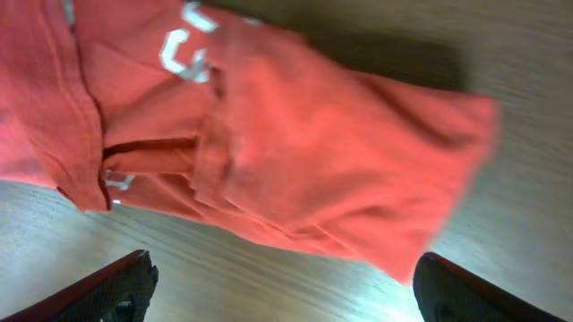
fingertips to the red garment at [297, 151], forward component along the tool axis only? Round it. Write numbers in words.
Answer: nine centimetres
